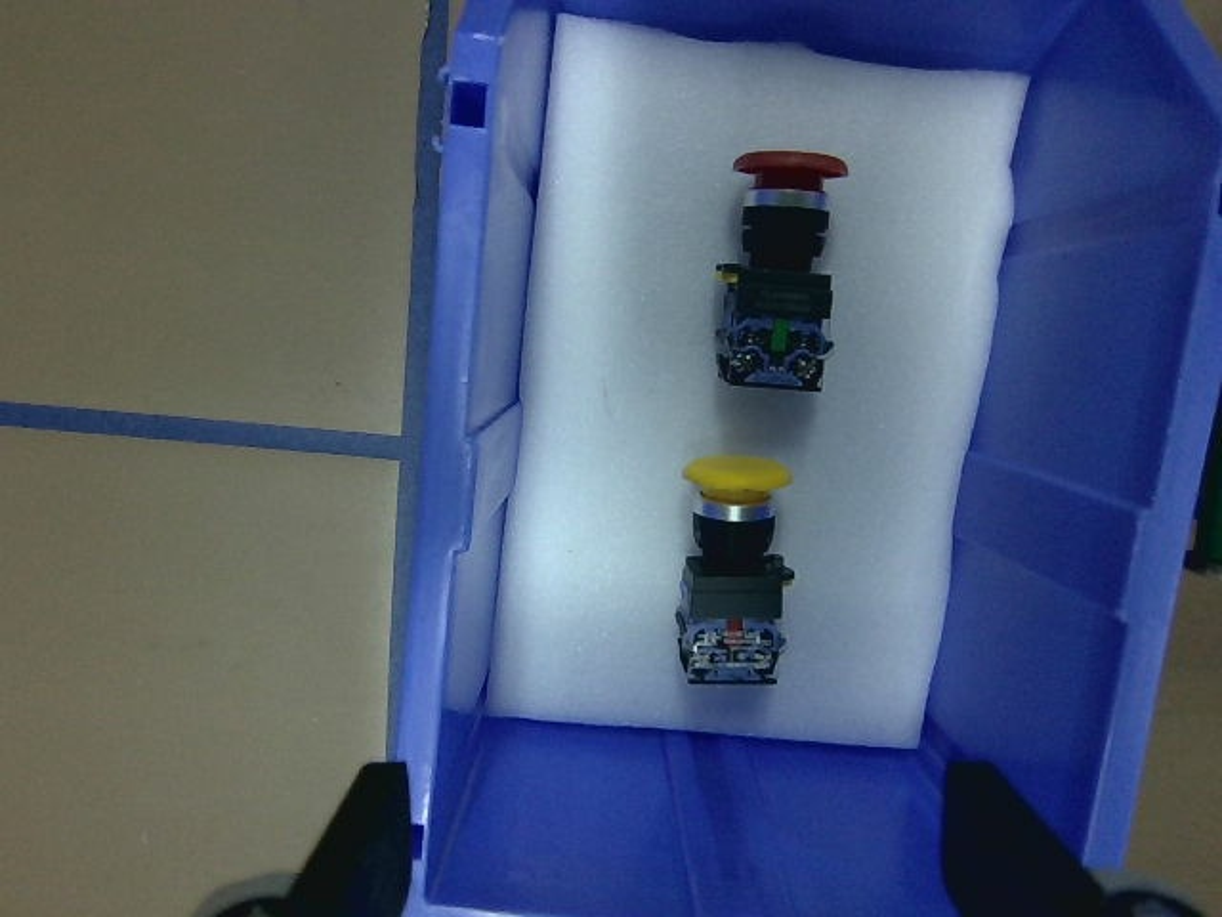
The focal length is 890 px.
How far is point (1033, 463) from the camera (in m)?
0.288
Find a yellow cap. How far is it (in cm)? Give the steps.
Position in the image: (728, 478)
Edges: (686, 479), (791, 479)
Span in the image = 791 - 686 = 105 px
Actual span ≈ 3.6 cm
Distance = focal length * actual span / span in the image = 890 * 3.6 / 105 = 30.5 cm
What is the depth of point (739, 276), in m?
0.293
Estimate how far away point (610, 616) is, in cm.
34.0
